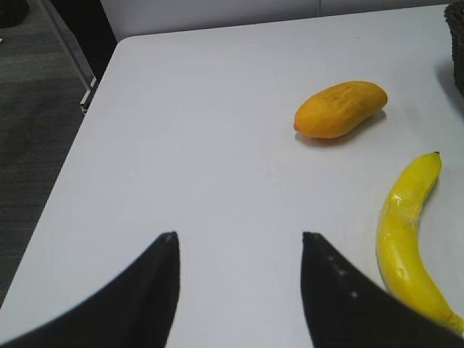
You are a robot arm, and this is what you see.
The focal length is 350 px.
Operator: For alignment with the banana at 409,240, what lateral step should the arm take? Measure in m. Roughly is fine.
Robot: 0.16 metres right.
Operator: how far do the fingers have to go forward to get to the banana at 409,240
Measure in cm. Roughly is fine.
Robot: ~18 centimetres.
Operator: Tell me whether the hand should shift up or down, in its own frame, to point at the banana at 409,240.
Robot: Down.
